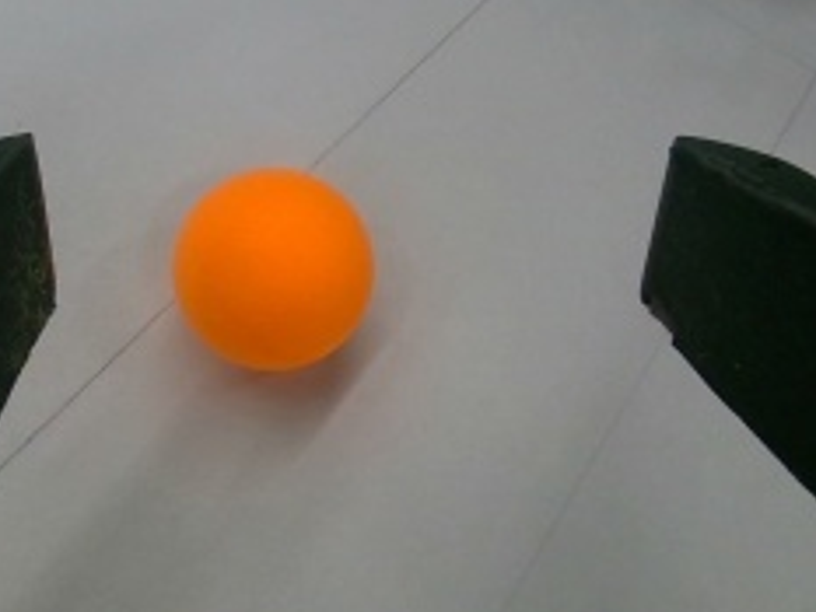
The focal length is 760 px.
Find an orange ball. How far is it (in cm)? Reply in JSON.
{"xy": [271, 267], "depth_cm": 13.6}
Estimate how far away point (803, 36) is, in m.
0.243
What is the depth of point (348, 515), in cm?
15.2
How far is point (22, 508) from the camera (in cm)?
14.4
